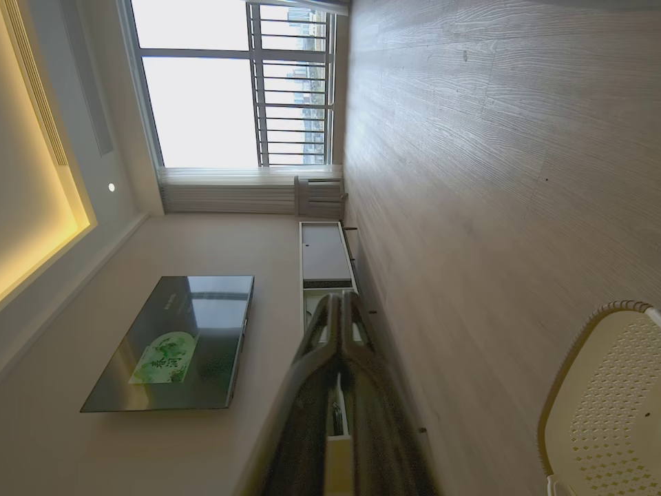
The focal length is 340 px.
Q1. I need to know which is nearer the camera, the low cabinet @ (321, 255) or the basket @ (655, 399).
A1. The basket

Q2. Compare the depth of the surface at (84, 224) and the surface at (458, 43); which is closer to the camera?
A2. The surface at (458, 43)

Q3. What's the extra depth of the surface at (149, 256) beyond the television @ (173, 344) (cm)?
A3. 115cm

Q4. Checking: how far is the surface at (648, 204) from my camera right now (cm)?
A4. 46cm

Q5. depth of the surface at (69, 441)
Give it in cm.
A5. 166cm

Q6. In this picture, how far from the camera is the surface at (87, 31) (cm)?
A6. 331cm

